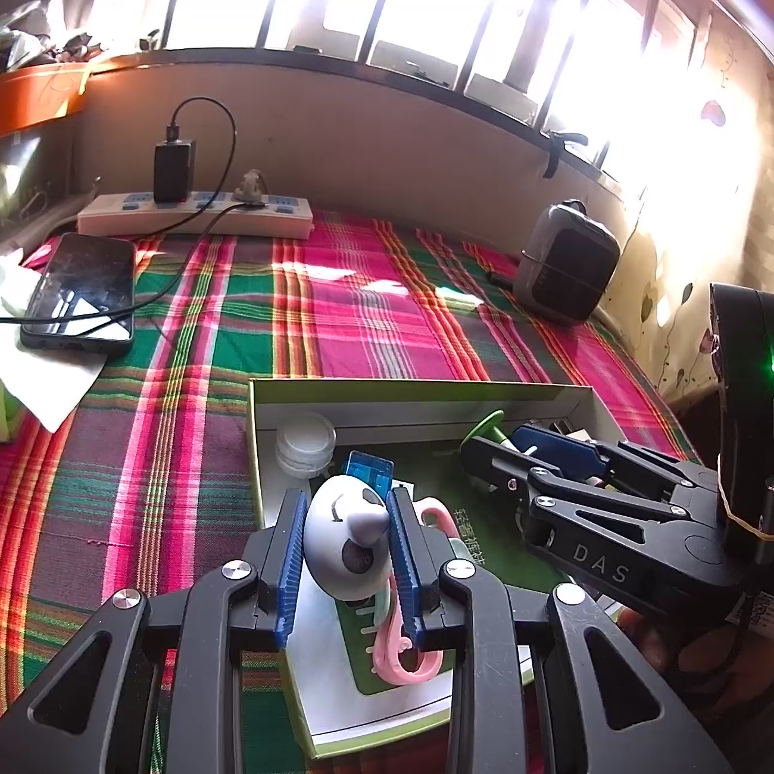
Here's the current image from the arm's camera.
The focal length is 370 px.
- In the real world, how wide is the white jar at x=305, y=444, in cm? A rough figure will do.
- about 3 centimetres
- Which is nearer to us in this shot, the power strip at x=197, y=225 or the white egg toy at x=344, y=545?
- the white egg toy
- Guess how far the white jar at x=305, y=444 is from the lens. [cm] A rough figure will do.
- about 16 centimetres
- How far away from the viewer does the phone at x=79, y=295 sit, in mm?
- about 187 millimetres
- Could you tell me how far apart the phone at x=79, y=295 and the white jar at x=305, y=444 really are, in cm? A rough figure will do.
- about 18 centimetres
